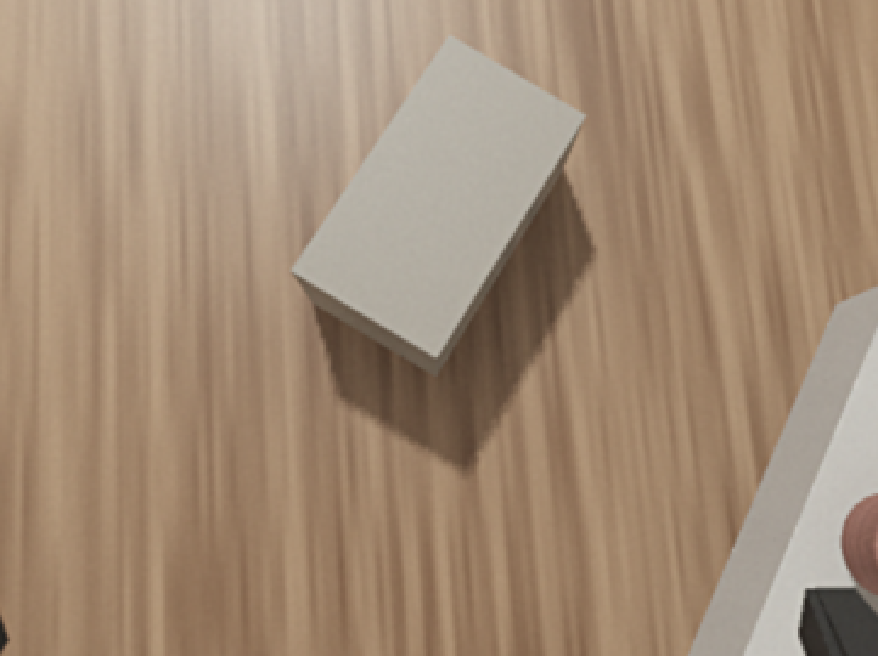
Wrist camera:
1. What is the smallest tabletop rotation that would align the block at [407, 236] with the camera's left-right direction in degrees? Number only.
59
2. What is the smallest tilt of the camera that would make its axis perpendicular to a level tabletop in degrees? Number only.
10
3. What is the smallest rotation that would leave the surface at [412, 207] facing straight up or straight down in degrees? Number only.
0
